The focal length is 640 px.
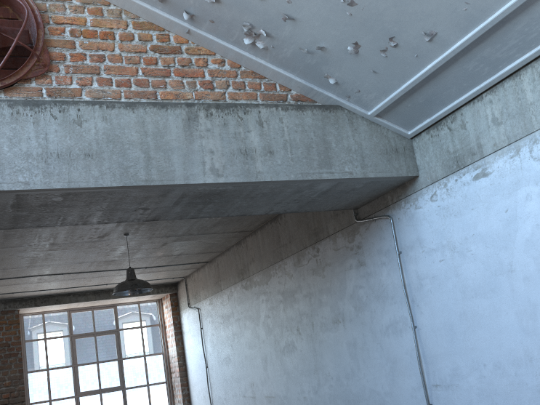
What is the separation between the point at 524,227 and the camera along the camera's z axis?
4670 mm

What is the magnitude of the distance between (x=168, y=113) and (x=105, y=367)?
9291 mm

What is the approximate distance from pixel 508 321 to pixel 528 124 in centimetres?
146

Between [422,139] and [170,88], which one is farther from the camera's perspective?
[422,139]

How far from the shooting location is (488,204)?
500cm

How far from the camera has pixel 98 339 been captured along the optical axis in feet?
42.8

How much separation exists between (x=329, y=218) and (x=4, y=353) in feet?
24.5

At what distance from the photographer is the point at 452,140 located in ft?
17.5

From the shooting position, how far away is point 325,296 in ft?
24.3

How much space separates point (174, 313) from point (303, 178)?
8.42 m

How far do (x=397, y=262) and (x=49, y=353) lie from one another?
29.4 ft

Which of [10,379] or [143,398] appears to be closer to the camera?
[10,379]

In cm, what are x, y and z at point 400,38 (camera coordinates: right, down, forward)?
(94, -118, 471)

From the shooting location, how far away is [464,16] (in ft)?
14.3

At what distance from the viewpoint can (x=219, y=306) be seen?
10.8 metres

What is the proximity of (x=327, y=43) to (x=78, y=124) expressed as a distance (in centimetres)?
196

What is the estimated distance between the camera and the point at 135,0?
5073 mm

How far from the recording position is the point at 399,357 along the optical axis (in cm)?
613

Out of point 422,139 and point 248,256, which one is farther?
point 248,256

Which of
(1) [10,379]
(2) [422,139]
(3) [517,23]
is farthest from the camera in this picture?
(1) [10,379]

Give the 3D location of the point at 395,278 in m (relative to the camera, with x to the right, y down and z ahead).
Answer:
(1.20, 0.73, 6.14)

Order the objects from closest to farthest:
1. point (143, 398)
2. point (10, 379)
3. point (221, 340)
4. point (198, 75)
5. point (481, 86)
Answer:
1. point (481, 86)
2. point (198, 75)
3. point (221, 340)
4. point (10, 379)
5. point (143, 398)

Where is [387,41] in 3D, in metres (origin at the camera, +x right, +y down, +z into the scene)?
(0.86, -1.18, 4.78)
